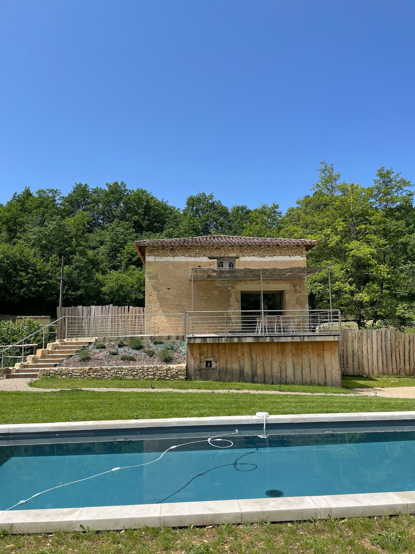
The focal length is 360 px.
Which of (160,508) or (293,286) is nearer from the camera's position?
(160,508)

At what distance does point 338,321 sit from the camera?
47.2 ft

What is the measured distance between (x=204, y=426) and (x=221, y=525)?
3646 mm

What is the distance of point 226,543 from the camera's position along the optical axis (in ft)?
11.3

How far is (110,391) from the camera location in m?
11.1

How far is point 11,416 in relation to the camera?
782cm

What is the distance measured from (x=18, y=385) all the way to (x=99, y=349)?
147 inches

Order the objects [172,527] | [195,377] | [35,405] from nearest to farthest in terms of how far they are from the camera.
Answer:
[172,527], [35,405], [195,377]

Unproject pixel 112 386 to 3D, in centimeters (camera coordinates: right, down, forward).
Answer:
(-320, 370, 1214)

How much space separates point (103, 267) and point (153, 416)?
3584 cm

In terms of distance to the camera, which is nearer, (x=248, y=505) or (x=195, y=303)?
(x=248, y=505)

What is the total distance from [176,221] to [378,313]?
109ft

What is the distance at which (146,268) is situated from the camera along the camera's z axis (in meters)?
18.6

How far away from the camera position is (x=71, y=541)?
11.5 feet

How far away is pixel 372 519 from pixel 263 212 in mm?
39534

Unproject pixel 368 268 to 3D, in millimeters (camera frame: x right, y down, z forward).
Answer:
(10734, -589, 23984)

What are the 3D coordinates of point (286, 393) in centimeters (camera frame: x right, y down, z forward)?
(255, 374, 1158)

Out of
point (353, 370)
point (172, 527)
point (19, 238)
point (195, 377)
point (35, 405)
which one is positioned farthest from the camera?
point (19, 238)

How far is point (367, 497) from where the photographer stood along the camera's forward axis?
13.5ft

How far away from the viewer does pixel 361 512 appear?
154 inches

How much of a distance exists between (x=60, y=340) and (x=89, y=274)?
21.9m

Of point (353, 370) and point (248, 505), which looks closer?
point (248, 505)

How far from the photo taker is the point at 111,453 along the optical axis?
6504mm
